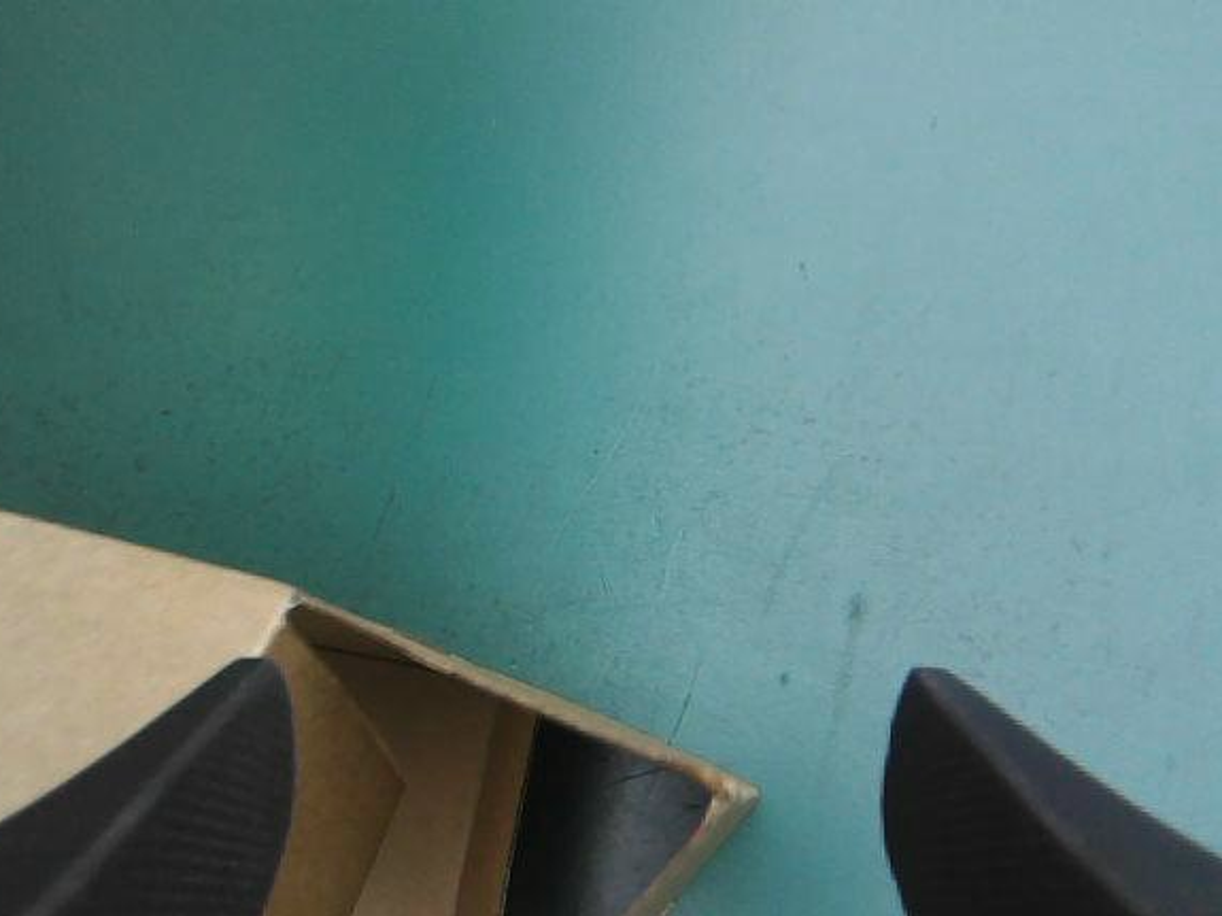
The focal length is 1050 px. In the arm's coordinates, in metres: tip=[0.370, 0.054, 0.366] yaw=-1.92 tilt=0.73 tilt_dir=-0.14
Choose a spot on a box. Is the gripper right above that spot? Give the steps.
Box: pixel (487, 838)
Going straight down, the gripper lands at: (718, 809)
Gap right in the image ≈ -0.084 m
Gap up in the image ≈ -0.011 m
Image right, in the arm's axes = (cos(yaw), sin(yaw)) = (cos(-1.92), sin(-1.92)) = (-0.342, -0.940)
Image up, in the arm's axes = (-sin(yaw), cos(yaw)) = (0.940, -0.342)
Move = gap right · image right + gap up · image up = -0.084 · (-0.342, -0.940) + (-0.011) · (0.940, -0.342) = (0.018, 0.083) m
Goal = tip + move = (0.370, 0.054) + (0.018, 0.083) = (0.388, 0.137) m
Length of the move = √(0.018² + 0.083²) = 0.085 m
Lined up (within 0.02 m)? 0.085 ≥ 0.02, so no
